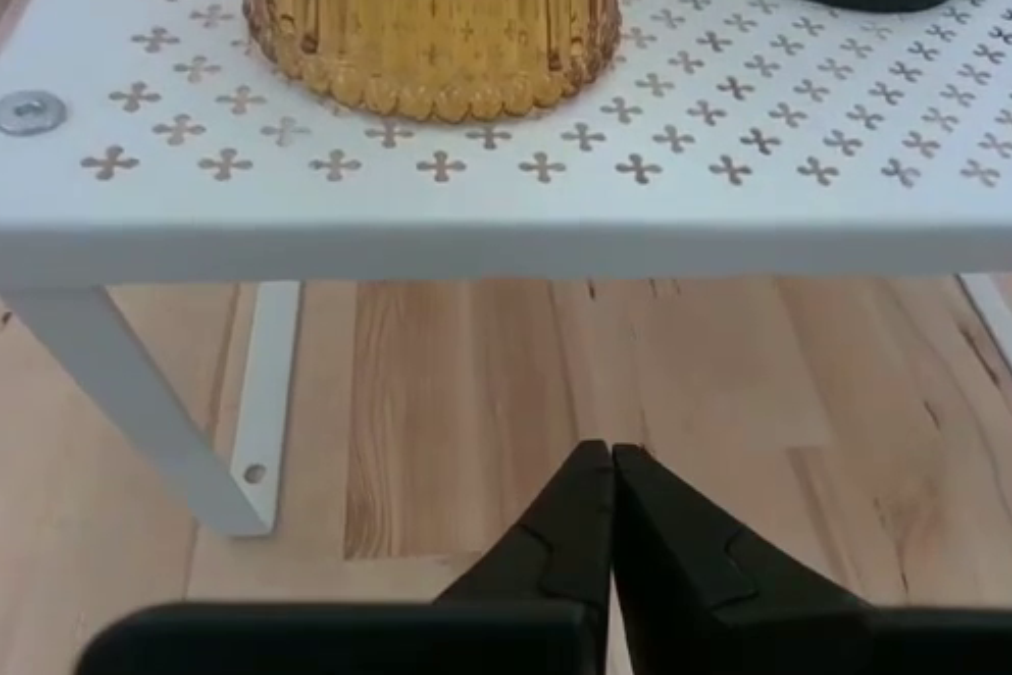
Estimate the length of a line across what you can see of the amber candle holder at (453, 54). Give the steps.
Physical span ~ 5.9 cm
Edge pixels: (266, 54), (613, 54)
Span in pixels = 613 - 266 = 347 px
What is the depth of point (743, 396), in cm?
24.7
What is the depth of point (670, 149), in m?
0.11
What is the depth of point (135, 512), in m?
0.20
